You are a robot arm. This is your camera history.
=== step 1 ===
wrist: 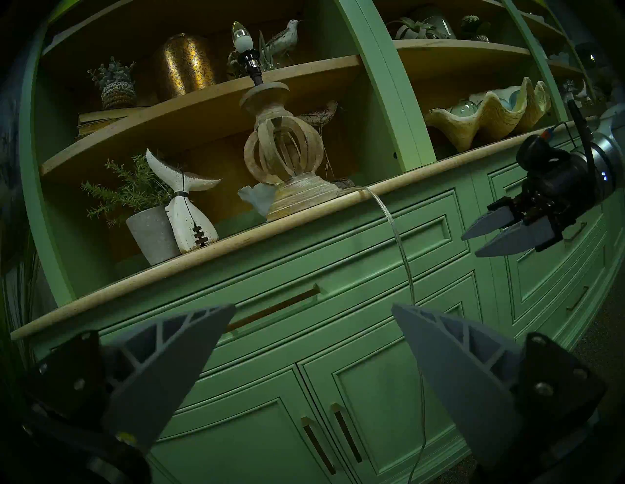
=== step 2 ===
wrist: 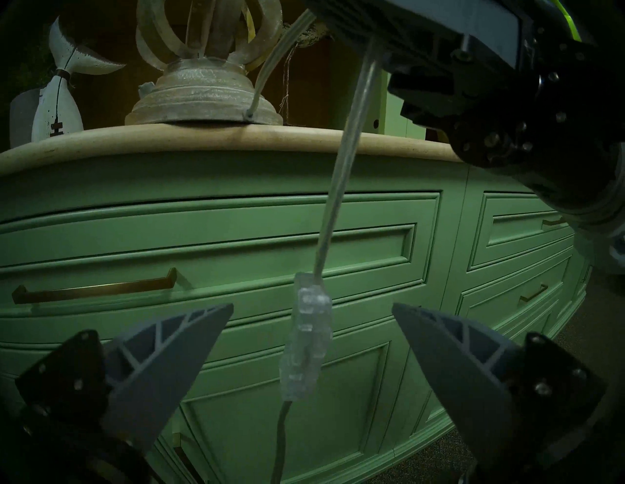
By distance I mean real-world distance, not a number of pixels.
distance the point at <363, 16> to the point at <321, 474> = 68.4 cm
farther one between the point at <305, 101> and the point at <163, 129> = the point at <305, 101>
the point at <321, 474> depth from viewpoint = 43.4 cm
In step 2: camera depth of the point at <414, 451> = 56.3 cm
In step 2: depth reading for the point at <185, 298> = 21.8 cm
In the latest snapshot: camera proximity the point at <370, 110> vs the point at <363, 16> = the point at <363, 16>
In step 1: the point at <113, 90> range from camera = 48.1 cm
